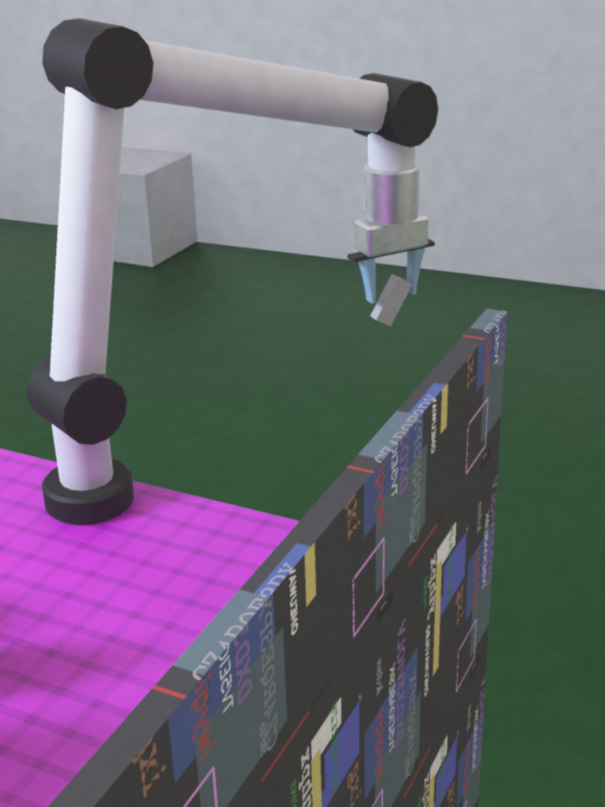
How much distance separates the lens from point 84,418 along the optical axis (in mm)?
1217

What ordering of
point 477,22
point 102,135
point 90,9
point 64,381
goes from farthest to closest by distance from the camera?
1. point 90,9
2. point 477,22
3. point 64,381
4. point 102,135

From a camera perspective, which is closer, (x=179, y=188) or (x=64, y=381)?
(x=64, y=381)

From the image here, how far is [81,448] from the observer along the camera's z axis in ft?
4.095

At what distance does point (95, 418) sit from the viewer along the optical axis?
122.7 cm

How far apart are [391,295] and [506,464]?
1226 mm

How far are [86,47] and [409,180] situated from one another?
487 mm

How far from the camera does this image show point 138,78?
1.120 metres

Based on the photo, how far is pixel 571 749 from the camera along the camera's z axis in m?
1.821

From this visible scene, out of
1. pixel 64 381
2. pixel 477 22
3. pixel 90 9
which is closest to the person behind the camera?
pixel 64 381

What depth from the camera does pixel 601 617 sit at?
2125mm

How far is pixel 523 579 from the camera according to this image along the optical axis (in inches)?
88.15

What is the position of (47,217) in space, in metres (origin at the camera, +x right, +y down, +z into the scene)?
(-1.004, -0.734, 4.417)

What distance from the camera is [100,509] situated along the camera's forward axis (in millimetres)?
1264

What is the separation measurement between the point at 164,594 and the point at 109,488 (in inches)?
7.00

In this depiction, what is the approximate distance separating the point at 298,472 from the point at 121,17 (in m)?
2.071

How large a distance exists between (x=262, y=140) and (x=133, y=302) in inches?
29.78

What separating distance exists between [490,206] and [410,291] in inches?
88.23

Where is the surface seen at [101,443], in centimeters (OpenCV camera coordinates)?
(-22.6, 4.5, 126.0)

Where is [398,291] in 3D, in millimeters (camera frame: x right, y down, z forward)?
(129, -152, 1516)

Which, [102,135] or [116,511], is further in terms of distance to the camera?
[116,511]

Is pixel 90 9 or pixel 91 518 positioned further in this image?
pixel 90 9

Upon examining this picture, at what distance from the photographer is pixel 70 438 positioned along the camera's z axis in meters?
1.243
